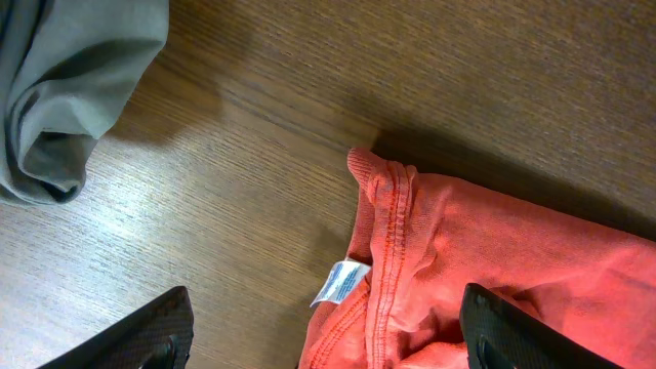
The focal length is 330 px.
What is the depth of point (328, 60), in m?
0.161
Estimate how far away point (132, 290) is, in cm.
23.0
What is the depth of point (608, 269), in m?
0.153
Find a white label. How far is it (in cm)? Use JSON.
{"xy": [340, 282], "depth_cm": 16.9}
